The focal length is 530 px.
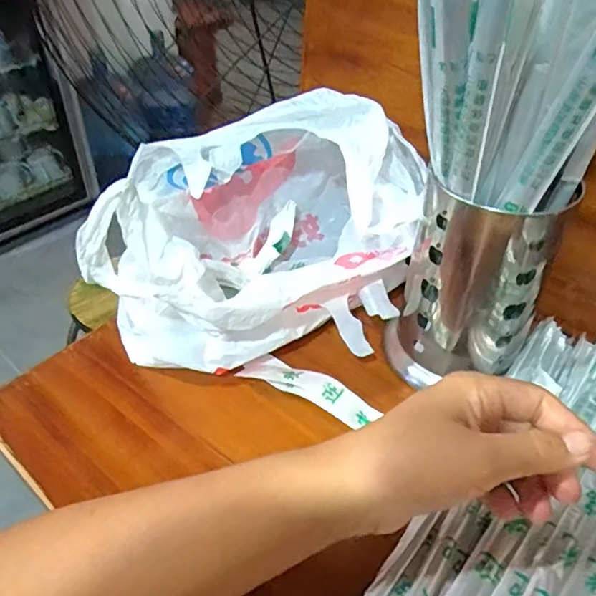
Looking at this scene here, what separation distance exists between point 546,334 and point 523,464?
0.20m

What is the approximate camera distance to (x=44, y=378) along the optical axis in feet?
1.34

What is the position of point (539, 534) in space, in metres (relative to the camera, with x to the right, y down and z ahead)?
(0.134, 0.131, 0.294)

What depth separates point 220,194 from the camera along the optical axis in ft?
1.41

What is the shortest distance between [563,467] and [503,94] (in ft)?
0.62

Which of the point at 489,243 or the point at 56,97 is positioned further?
the point at 56,97

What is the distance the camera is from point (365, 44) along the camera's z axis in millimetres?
459

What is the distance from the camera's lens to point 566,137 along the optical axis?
276 mm

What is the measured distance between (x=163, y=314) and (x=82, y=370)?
0.09m

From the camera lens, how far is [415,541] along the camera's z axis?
310mm

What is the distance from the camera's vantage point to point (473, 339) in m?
0.39

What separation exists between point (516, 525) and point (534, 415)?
0.07 m

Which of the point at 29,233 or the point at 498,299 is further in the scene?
the point at 29,233

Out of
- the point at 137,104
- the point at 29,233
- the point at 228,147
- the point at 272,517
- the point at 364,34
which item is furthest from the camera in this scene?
the point at 137,104

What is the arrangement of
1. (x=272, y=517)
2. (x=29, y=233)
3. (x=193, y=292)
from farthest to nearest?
1. (x=29, y=233)
2. (x=193, y=292)
3. (x=272, y=517)

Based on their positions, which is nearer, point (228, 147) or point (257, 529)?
point (257, 529)

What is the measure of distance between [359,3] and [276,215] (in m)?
0.20

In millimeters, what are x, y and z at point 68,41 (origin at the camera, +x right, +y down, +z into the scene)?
(-763, -851, 1757)

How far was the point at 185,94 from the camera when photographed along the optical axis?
235.5 cm

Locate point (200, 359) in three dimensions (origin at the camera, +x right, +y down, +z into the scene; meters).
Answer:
(-0.076, 0.049, 0.416)

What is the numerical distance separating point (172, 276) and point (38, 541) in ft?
0.58

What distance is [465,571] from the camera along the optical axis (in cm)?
29.0

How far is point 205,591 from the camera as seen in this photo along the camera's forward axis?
26.2cm
